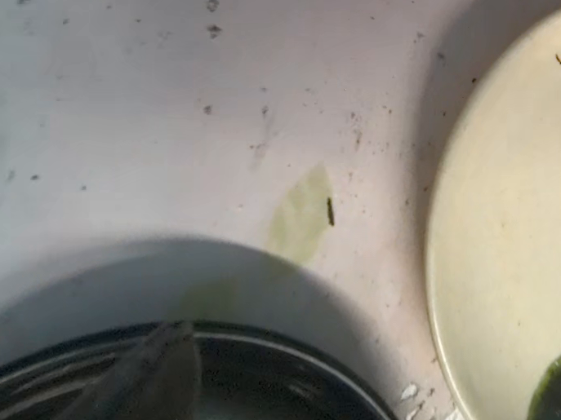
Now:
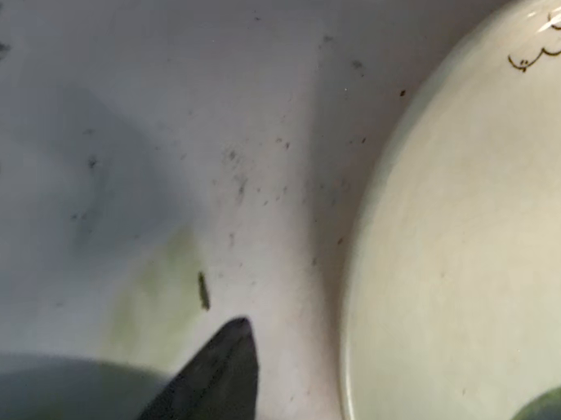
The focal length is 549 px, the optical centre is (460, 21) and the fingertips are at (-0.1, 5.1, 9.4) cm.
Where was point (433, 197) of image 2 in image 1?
[496, 162]
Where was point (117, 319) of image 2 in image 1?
[274, 223]
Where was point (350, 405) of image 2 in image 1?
[434, 319]
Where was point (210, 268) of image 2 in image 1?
[335, 196]
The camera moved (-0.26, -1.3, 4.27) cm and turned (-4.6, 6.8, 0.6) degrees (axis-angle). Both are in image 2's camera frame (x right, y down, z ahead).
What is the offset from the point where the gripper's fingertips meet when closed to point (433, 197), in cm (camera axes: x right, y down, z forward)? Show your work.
In image 1: (496, 162)
Lens distortion: small
Without the rotation = (496, 162) rotated by (4.6, -6.8, -0.6) degrees = (432, 116)
Disparity in y = 116 − 197 = -81 px
Pixels from centre = 116 − 21 = 95 px
Depth = (focal length × move down − pixels from centre × move ahead) / disparity = (549 × (-1.3) − 95 × 4.27) / (-81) = (-713.7 − 405.65) / (-81) = -1119.35 / (-81) = 13.8 cm
Right of the camera ≈ -0.7 cm
Down from the camera ≈ 4.1 cm
From the fingertips = (right, down, depth) − fingertips = (-0.7, 4.1, 13.8) − (-0.1, 5.1, 9.4) = (-0.6, -1.0, 4.4) cm
Is that point where the fingertips would close? no
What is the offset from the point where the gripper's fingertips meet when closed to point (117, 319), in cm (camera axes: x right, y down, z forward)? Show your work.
In image 1: (274, 223)
Lens distortion: small
Without the rotation = (274, 223) rotated by (4.6, -6.8, -0.6) degrees = (206, 185)
Disparity in y = 185 − 319 = -134 px
Pixels from centre = 185 − 21 = 164 px
Depth = (focal length × move down − pixels from centre × move ahead) / disparity = (549 × (-1.3) − 164 × 4.27) / (-134) = (-713.7 − 700.28) / (-134) = -1413.98 / (-134) = 10.6 cm
Right of the camera ≈ -6.7 cm
Down from the camera ≈ 5.4 cm
From the fingertips = (right, down, depth) − fingertips = (-6.7, 5.4, 10.6) − (-0.1, 5.1, 9.4) = (-6.6, 0.3, 1.2) cm
Is that point where the fingertips would close? no
